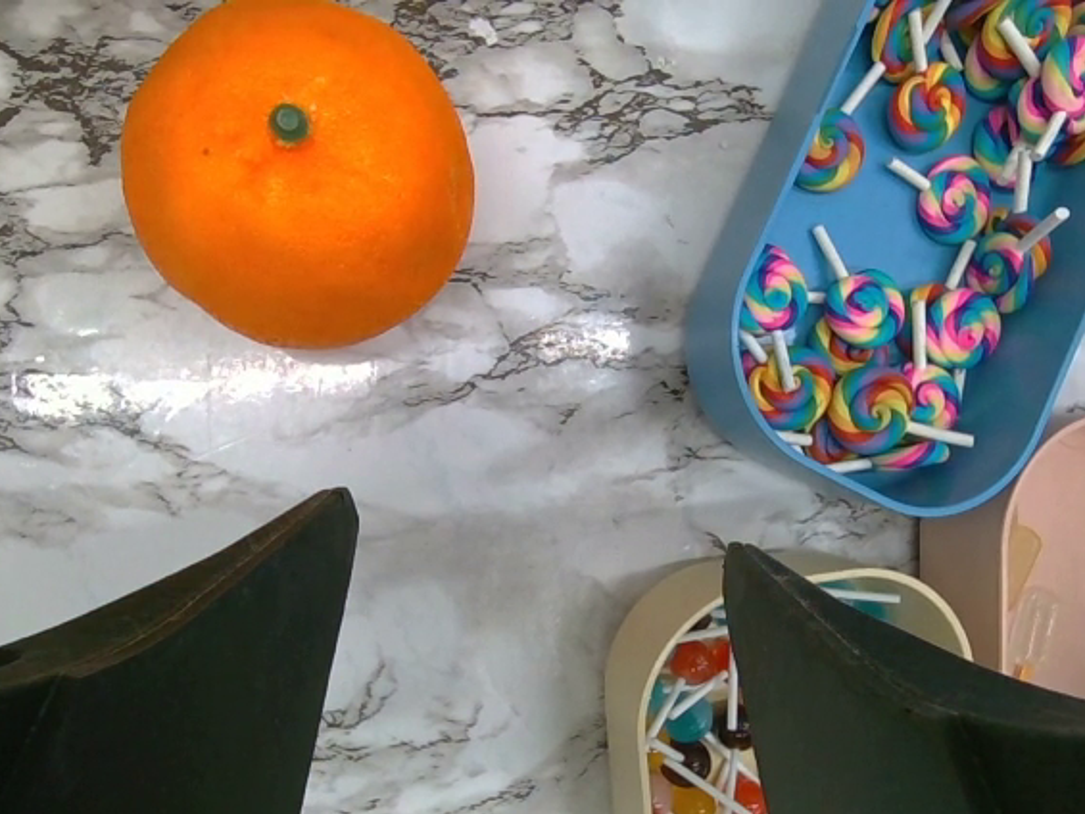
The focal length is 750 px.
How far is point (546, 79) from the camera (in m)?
0.219
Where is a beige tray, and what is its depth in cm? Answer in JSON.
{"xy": [684, 596], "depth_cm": 20.9}
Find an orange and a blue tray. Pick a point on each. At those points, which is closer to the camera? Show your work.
Orange: pixel (296, 152), depth ≈ 14.2 cm
Blue tray: pixel (868, 215), depth ≈ 23.6 cm
Comparison: 14.2 < 23.6
Closer: orange
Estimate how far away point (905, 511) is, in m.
0.208
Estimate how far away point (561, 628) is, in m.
0.232
